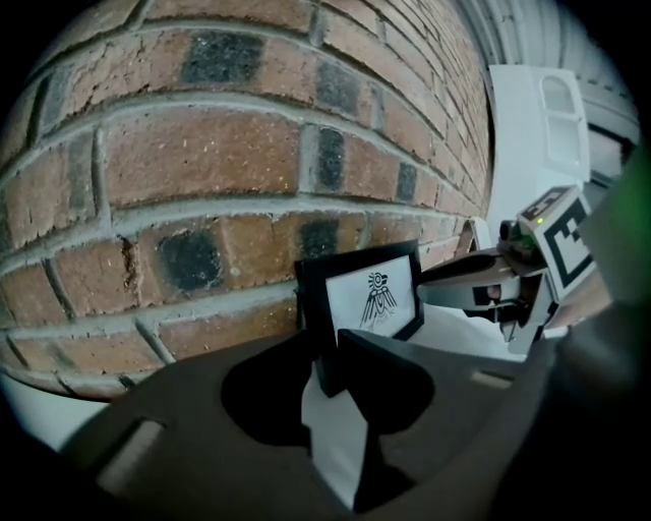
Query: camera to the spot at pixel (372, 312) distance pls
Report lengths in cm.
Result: Roughly 13.1 cm
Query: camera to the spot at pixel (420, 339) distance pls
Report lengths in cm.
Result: Roughly 15.9 cm
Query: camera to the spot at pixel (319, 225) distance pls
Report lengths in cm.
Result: Roughly 10.8 cm
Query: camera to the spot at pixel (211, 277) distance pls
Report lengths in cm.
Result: Roughly 7.8 cm
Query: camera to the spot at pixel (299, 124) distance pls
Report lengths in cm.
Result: Roughly 7.4 cm
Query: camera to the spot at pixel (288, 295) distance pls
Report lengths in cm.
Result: Roughly 11.4 cm
